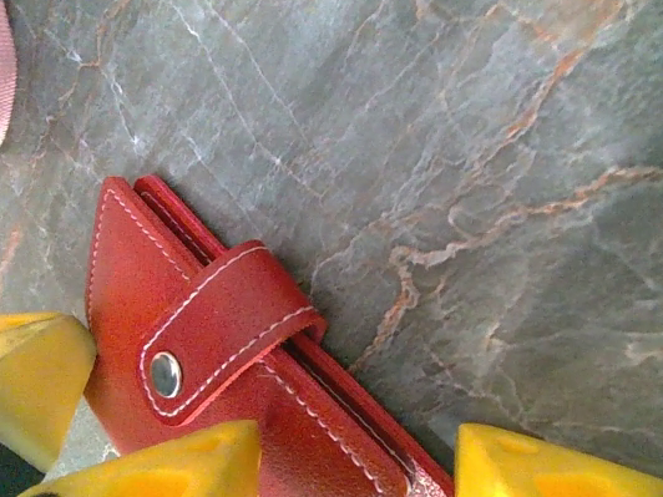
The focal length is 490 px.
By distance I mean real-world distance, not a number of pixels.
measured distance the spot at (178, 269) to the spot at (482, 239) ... 0.067 m.
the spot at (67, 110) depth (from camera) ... 0.144 m.
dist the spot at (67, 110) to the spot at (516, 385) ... 0.139 m.
